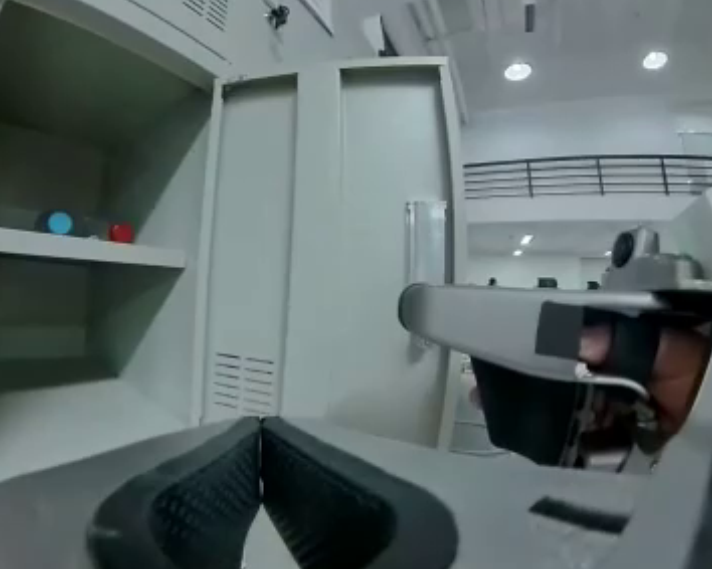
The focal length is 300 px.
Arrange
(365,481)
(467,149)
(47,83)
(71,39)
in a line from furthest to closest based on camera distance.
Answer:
(467,149) > (47,83) > (71,39) > (365,481)

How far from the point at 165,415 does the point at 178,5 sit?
0.50 metres

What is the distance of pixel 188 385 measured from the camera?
31.3 centimetres

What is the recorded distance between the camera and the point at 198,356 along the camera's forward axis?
27.8cm

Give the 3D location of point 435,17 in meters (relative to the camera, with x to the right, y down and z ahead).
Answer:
(1.490, -3.926, 3.843)

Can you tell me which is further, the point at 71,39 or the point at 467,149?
the point at 467,149

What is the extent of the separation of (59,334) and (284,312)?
1.636 feet

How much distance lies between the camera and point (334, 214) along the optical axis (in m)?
0.28

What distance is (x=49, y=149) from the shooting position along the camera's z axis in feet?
1.13

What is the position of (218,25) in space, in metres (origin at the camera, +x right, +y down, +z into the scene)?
(-0.144, -0.323, 0.273)

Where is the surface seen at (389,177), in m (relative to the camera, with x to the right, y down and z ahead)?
(0.035, -0.102, 0.295)

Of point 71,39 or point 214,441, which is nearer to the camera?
point 214,441

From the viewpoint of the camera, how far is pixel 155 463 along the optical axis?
0.06 metres

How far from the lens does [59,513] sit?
3.3 cm

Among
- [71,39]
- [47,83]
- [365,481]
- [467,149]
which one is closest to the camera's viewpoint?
[365,481]

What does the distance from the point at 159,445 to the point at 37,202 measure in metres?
0.61

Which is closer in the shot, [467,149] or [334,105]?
[334,105]

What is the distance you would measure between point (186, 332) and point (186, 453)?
0.947 ft

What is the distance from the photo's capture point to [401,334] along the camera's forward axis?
0.953 feet

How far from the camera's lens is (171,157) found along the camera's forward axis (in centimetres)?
34.6

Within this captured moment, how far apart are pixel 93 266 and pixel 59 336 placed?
0.527ft

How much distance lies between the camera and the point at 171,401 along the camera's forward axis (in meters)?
0.33

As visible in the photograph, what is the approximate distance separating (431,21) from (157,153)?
17.812 ft
